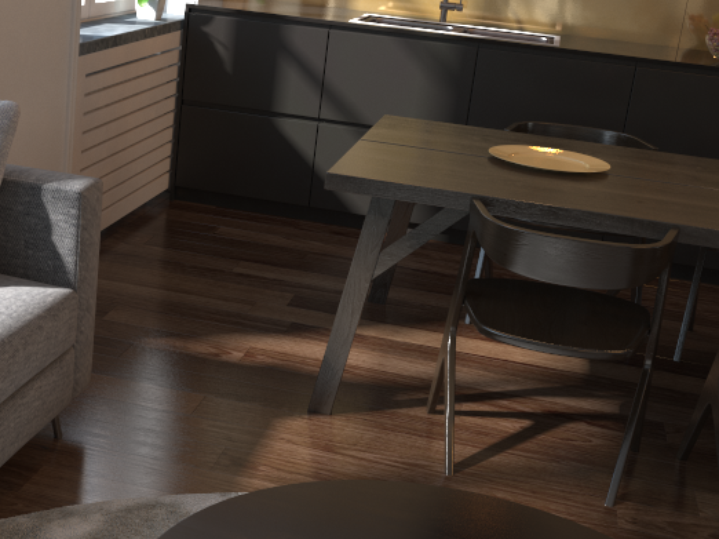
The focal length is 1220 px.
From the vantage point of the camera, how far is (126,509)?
2.71 m

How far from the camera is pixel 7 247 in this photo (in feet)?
9.59

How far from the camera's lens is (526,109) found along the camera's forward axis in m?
5.16

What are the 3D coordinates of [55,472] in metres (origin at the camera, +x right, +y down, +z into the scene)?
(-0.72, 0.48, 2.85)

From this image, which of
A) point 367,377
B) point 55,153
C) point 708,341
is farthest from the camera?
point 708,341

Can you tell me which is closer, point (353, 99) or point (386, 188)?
point (386, 188)

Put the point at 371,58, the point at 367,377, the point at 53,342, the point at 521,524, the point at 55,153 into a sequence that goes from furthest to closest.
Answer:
the point at 371,58 → the point at 55,153 → the point at 367,377 → the point at 53,342 → the point at 521,524

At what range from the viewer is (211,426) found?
3.22m

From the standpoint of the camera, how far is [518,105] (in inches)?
203

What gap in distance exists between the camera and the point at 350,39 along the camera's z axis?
5198 millimetres

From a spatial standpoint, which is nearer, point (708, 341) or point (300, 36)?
point (708, 341)

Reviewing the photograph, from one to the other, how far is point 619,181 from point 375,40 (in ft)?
6.17

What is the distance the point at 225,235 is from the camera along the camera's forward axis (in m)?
5.07

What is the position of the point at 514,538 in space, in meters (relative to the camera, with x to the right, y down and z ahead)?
(0.23, 0.40, 1.86)

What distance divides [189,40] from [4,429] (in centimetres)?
305

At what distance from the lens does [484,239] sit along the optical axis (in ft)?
9.88

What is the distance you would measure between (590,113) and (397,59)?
820 millimetres

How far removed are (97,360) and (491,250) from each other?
127cm

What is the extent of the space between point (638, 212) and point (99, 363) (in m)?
1.57

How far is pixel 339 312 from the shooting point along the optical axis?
3.36m

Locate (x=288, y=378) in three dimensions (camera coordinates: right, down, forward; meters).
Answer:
(-0.21, 0.32, 3.63)

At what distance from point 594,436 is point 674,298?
5.31ft

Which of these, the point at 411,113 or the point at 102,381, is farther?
the point at 411,113
